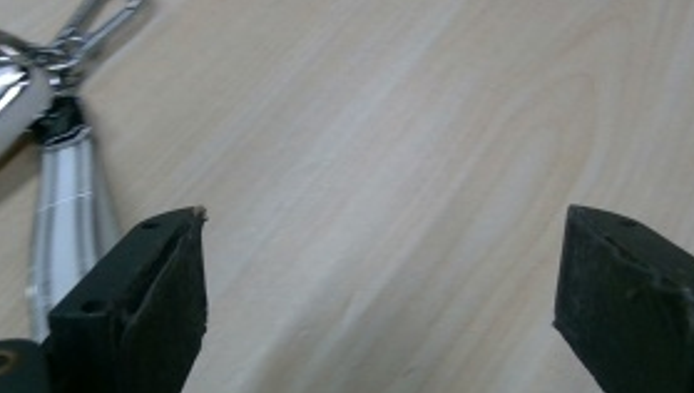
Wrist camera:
<question>What is the direct line distance between the surface at (327,379) and the surface at (421,130)? (in m)</question>
<answer>0.08 meters</answer>
<question>Looking at this photo, what's the depth of the table at (436,90)? (in m)
Write 'not visible' for anything that's not in the picture.</question>
<answer>0.17 meters</answer>
